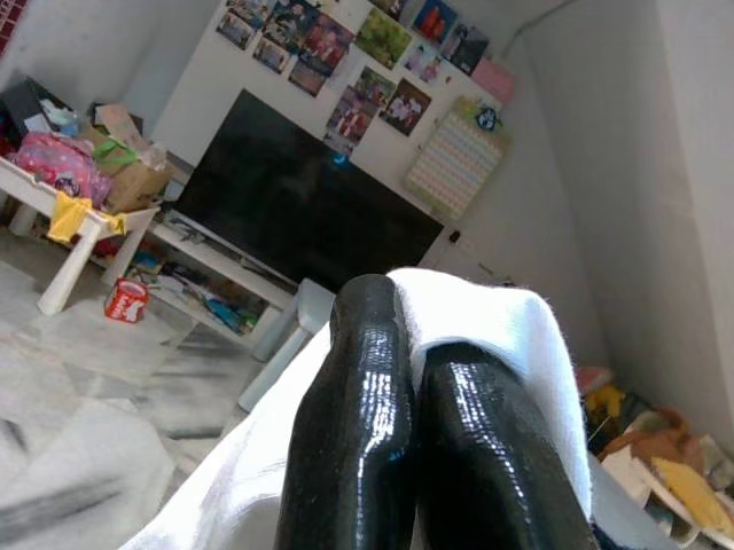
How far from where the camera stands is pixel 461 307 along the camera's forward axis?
76 mm

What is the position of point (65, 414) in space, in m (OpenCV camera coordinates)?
(-0.812, 0.369, 1.236)

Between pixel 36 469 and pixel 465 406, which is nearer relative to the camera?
pixel 465 406

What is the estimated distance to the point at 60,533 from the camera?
0.983m

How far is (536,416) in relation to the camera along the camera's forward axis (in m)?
0.061

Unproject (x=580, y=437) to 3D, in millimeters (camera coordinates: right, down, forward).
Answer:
(33, 25, 72)

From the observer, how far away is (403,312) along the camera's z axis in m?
0.079

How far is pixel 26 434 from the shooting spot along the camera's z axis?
1121mm

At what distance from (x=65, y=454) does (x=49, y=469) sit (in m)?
0.056

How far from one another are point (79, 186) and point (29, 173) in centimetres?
13.4

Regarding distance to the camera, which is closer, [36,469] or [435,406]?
[435,406]

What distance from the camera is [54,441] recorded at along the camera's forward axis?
1.147 m

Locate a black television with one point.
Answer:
(291, 195)

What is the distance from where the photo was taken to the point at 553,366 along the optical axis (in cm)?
7.2

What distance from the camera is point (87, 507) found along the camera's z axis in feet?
3.476

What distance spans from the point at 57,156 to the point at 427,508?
5.662 feet

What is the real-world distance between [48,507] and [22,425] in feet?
0.769
